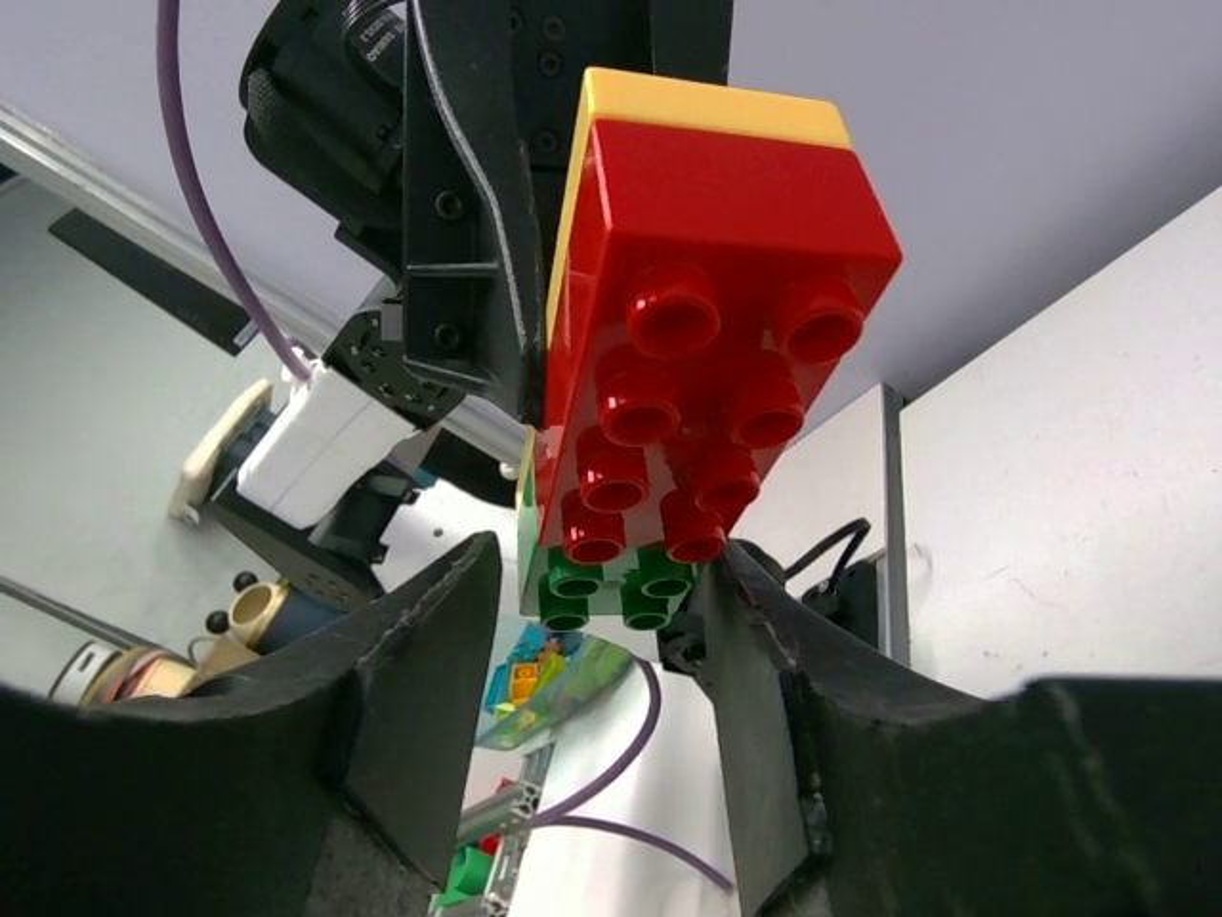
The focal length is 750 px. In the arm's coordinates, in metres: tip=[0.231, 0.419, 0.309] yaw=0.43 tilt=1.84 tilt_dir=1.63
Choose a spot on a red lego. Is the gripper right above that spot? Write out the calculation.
Red lego: pixel (732, 256)
Going straight down, the gripper lands: below the image
Offset right in the image ≈ 0.062 m
Offset up in the image ≈ -0.055 m (measured parallel to the ground, though from here the point appears above the landing spot)
Image right, in the arm's axes = (cos(yaw), sin(yaw)) = (cos(0.43), sin(0.43)) = (0.909, 0.417)
Image up, in the arm's axes = (-sin(yaw), cos(yaw)) = (-0.417, 0.909)
Move = offset right * image right + offset up * image up = 0.062 * (0.909, 0.417) + (-0.055) * (-0.417, 0.909) = (0.079, -0.024) m
Target = tip + move = (0.231, 0.419) + (0.079, -0.024) = (0.310, 0.395) m
Length of the move = sqrt(0.079^2 + (-0.024)^2) = 0.083 m
Lined up (within 0.02 m)? 0.083 >= 0.02, so no
